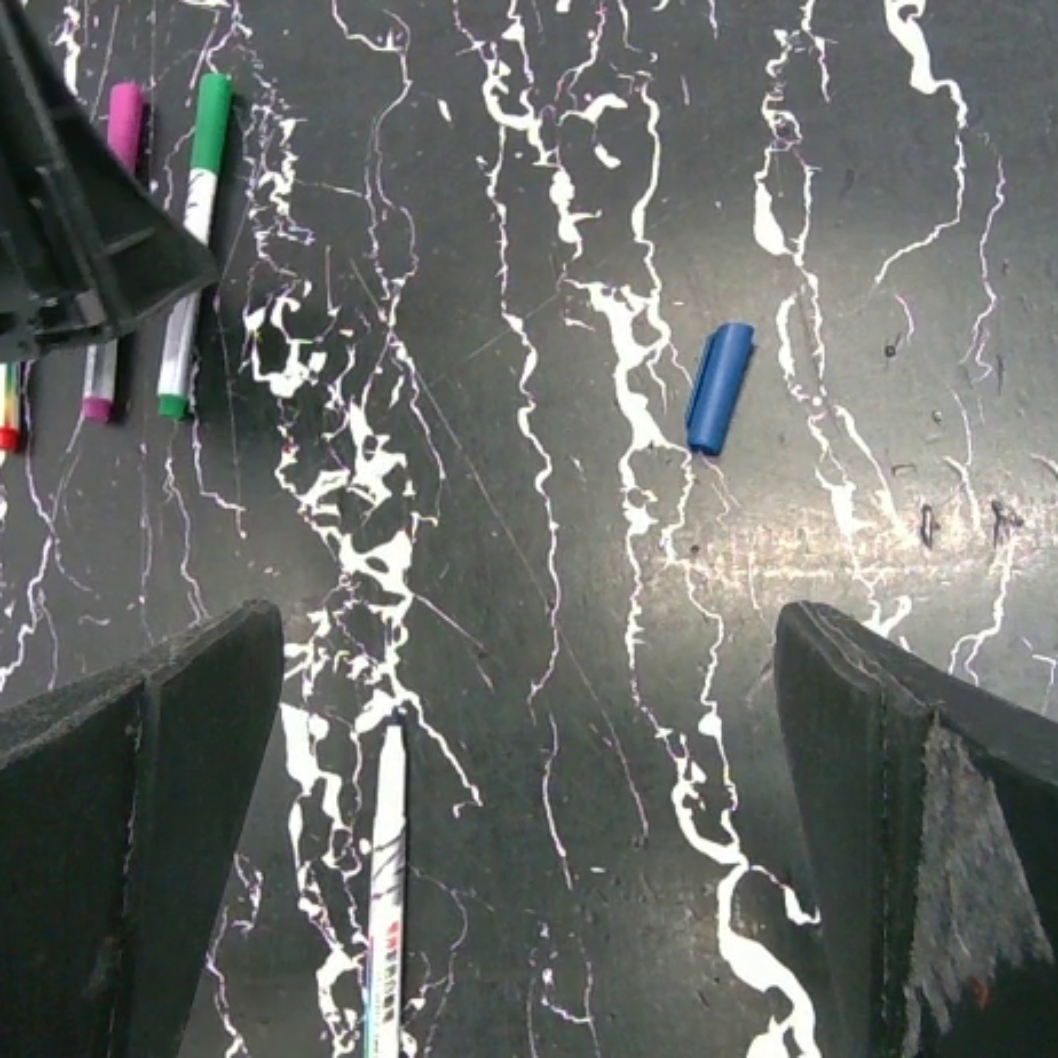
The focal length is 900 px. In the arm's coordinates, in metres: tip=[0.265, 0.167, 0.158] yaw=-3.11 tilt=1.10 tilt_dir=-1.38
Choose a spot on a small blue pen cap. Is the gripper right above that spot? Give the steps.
Small blue pen cap: pixel (729, 346)
Going straight down, the gripper lands at: (673, 653)
Gap right in the picture ≈ 0.022 m
Gap up in the picture ≈ 0.096 m
Picture right, in the arm's axes = (cos(yaw), sin(yaw)) = (cos(-3.11), sin(-3.11)) = (-1.000, -0.032)
Picture up, in the arm's axes = (-sin(yaw), cos(yaw)) = (0.032, -1.000)
Move = gap right × picture right + gap up × picture up = 0.022 × (-1.000, -0.032) + 0.096 × (0.032, -1.000) = (-0.019, -0.097) m
New position = tip + move = (0.265, 0.167) + (-0.019, -0.097) = (0.246, 0.070) m
Distance to move = √((-0.019)² + (-0.097)²) = 0.099 m
Lined up (within 0.02 m)? 0.099 ≥ 0.02, so no
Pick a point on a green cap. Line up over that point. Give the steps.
Green cap: pixel (216, 95)
Going straight down, the gripper lands at: (673, 653)
Gap right in the picture ≈ -0.175 m
Gap up in the picture ≈ 0.223 m
Picture right, in the arm's axes = (cos(yaw), sin(yaw)) = (cos(-3.11), sin(-3.11)) = (-1.000, -0.032)
Picture up, in the arm's axes = (-sin(yaw), cos(yaw)) = (0.032, -1.000)
Move = gap right × picture right + gap up × picture up = -0.175 × (-1.000, -0.032) + 0.223 × (0.032, -1.000) = (0.182, -0.217) m
New position = tip + move = (0.265, 0.167) + (0.182, -0.217) = (0.447, -0.050) m
Distance to move = √(0.182² + (-0.217)²) = 0.283 m
Lined up before moving (within 0.02 m)? 0.283 ≥ 0.02, so no
